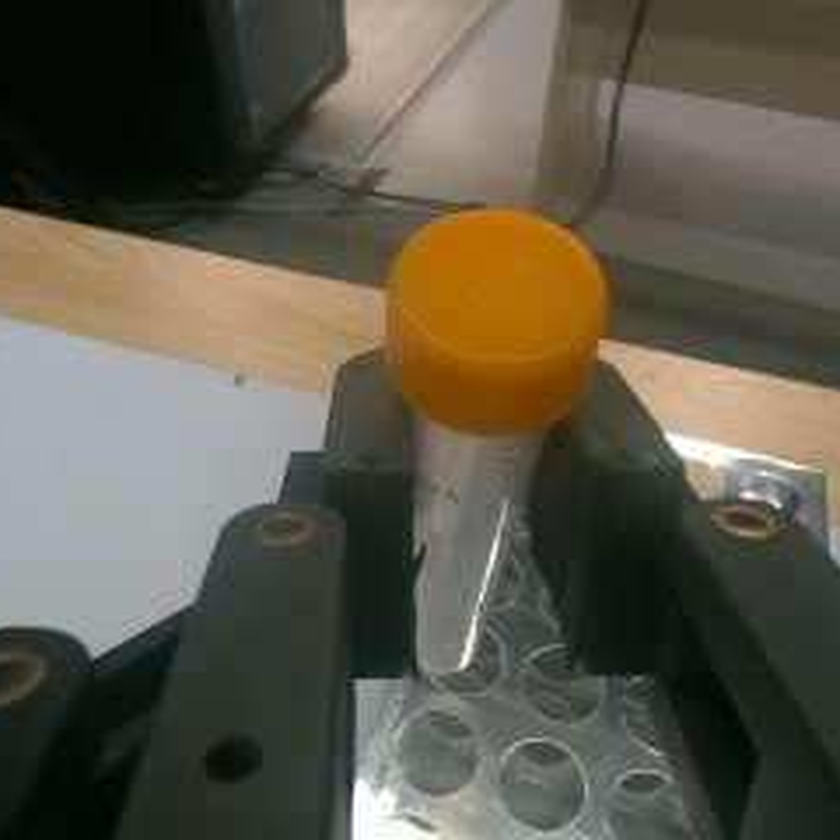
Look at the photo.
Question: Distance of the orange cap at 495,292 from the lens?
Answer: 0.078m, roughly.

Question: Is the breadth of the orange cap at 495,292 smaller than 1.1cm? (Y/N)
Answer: N

